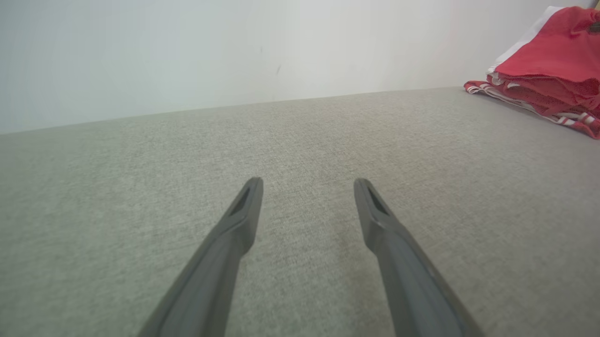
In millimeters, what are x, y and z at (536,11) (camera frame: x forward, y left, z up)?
(668, -765, 540)

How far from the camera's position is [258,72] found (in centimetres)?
43.8

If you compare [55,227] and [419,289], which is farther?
[55,227]

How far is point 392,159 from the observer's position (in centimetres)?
17.2

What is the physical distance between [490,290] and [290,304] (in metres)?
0.089

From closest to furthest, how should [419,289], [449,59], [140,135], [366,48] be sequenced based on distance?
[419,289], [140,135], [366,48], [449,59]

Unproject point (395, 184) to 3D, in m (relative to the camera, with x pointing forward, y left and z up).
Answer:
(0.148, -0.063, -0.004)

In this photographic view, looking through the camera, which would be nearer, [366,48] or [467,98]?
[467,98]

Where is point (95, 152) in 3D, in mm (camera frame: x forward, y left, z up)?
(164, 153, 19)

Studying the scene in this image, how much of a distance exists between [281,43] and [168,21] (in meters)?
0.190

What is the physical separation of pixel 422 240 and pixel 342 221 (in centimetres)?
4.1

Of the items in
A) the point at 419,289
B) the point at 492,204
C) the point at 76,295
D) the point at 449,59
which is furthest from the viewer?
the point at 449,59

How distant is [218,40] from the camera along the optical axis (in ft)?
1.250

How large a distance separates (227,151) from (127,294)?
0.107 metres

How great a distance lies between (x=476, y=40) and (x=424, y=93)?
0.495m

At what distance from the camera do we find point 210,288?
0.061m

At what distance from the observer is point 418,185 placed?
0.149m

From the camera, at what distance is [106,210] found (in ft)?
0.383

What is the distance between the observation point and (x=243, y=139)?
187 millimetres

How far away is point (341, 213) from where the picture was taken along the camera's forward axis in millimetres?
124

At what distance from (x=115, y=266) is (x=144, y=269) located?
1.3 centimetres

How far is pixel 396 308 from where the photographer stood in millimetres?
64

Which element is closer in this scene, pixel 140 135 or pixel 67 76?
pixel 140 135
